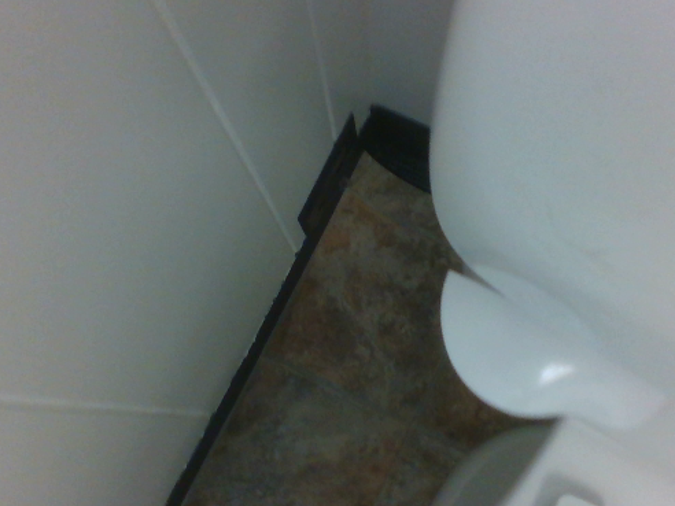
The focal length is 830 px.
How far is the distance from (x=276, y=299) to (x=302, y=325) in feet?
0.134

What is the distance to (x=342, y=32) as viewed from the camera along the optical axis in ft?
2.225

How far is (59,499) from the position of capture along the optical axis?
1.832ft

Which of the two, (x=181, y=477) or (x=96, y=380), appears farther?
(x=181, y=477)

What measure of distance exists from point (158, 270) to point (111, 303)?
5.2cm

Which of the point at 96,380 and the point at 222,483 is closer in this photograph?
the point at 96,380

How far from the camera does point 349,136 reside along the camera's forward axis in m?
0.851

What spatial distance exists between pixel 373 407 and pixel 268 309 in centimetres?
15.3

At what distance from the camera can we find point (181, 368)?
2.255ft

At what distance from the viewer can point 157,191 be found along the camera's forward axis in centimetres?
48.1

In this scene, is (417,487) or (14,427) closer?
(14,427)

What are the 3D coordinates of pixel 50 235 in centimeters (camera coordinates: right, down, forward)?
(-13.5, -0.8, 39.5)

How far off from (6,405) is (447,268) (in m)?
0.547

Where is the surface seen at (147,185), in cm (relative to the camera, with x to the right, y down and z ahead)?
(-10.5, -3.7, 46.5)

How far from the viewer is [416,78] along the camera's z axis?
32.29 inches

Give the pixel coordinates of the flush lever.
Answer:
[527,351]

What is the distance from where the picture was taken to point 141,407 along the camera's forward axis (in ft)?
2.102

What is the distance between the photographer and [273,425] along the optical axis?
34.56 inches
